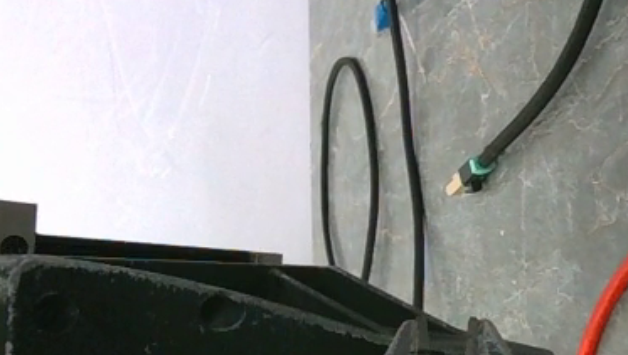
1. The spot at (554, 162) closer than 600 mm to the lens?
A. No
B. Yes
B
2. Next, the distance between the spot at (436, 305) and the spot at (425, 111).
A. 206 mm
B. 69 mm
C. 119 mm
C
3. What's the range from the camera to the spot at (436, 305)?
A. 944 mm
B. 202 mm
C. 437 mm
C
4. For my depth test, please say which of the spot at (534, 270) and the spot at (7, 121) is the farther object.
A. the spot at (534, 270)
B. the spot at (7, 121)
B
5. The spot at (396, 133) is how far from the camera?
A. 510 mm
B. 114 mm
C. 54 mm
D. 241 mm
A
